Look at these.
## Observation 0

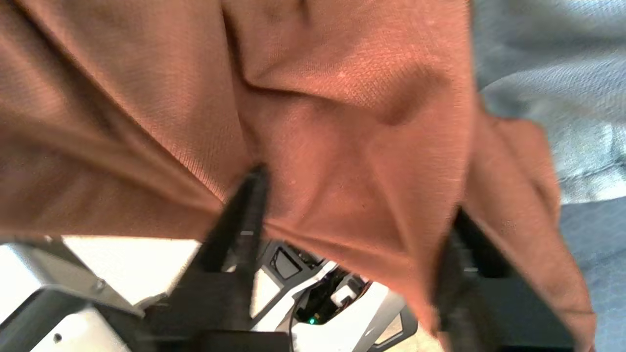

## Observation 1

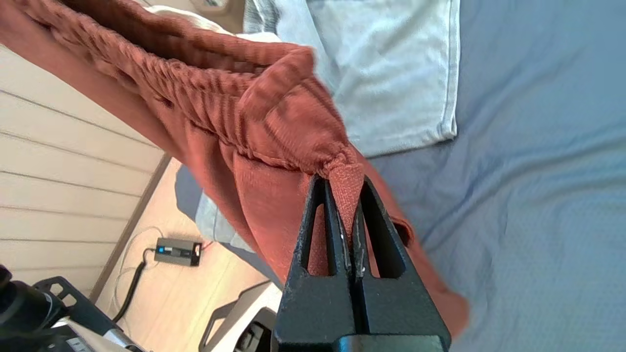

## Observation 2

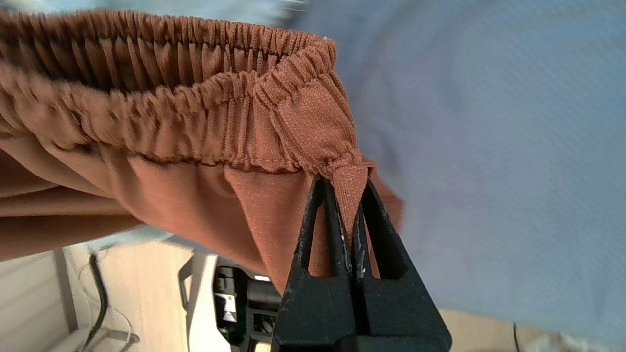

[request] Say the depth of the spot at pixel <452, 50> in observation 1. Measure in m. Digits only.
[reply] 0.531
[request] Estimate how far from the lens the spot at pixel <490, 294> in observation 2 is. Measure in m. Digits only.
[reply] 0.399
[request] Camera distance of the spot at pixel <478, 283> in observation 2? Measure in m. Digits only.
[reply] 0.399
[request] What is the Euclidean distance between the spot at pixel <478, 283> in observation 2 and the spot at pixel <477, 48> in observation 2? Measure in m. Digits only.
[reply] 0.285
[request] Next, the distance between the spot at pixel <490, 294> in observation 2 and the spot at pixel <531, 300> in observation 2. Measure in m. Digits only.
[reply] 0.047
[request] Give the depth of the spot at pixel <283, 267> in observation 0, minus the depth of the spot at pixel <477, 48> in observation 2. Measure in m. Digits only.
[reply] 0.356
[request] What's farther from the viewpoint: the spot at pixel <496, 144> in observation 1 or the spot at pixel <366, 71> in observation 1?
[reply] spot at pixel <366, 71> in observation 1
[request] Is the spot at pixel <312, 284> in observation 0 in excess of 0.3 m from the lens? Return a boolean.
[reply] true
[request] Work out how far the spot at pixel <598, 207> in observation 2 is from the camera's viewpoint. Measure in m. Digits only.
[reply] 0.346
